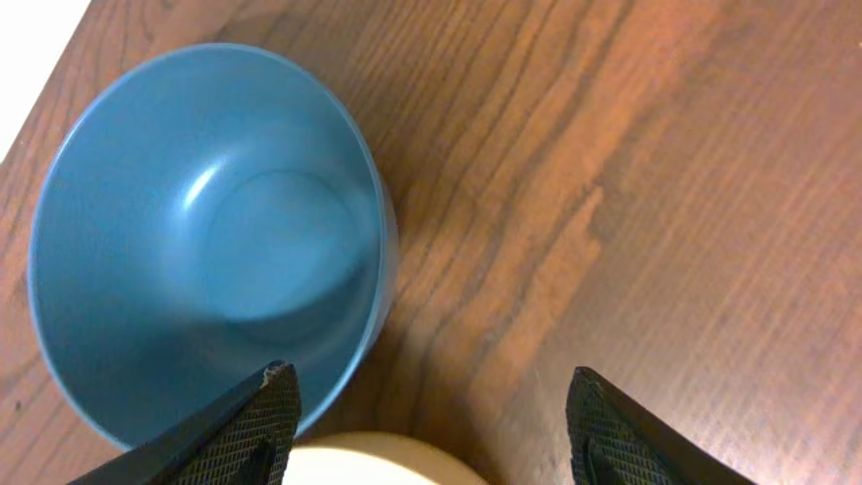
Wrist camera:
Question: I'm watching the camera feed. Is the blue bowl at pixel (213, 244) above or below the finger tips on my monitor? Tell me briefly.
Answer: In the picture, the blue bowl at pixel (213, 244) is above the finger tips.

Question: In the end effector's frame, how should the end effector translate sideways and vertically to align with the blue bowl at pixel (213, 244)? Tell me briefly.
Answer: Move the gripper 122 mm left and 33 mm down.

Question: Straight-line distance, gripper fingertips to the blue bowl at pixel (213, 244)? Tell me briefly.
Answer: approx 197 mm

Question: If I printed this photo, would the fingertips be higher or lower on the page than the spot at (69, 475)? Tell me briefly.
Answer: In the photo, the fingertips appear higher than the spot at (69, 475).

